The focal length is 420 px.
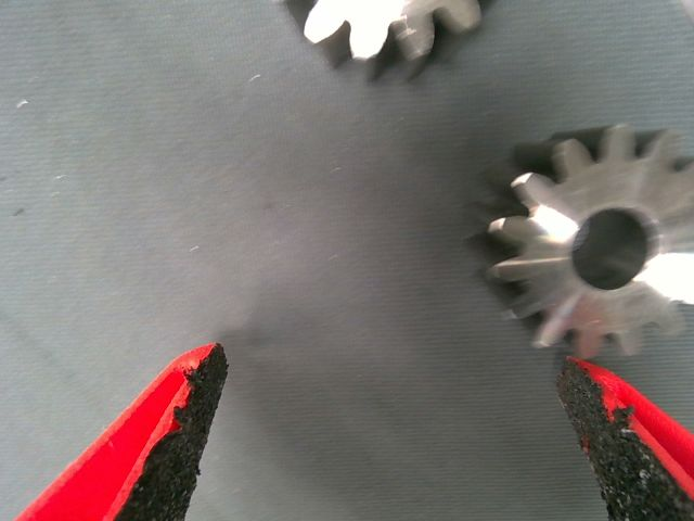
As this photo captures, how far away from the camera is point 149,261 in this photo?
0.335ft

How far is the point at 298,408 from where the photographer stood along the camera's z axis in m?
0.111

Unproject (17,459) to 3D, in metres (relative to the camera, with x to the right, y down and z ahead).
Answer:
(-0.096, 0.055, 0.119)

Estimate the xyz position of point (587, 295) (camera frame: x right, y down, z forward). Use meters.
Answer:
(0.046, 0.006, 0.083)

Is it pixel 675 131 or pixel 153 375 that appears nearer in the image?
pixel 675 131

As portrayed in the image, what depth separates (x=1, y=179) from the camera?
99 millimetres

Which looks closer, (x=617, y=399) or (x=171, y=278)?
(x=617, y=399)

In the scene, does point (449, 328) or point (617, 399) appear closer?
point (617, 399)

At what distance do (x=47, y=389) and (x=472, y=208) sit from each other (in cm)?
12.0

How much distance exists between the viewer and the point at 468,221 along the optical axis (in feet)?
0.314

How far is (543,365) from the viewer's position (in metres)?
0.104

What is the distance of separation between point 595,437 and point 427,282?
0.047 m

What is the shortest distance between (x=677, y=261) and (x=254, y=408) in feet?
0.330

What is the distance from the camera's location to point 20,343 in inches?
4.31

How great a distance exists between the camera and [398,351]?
105mm

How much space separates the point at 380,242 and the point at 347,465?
63 mm

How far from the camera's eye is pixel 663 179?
8.0cm

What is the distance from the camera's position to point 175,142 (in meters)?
0.094

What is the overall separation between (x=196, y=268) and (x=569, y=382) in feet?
0.302

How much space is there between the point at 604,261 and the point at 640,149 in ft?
0.080

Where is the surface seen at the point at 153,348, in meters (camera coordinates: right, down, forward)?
(-0.052, 0.022, 0.108)
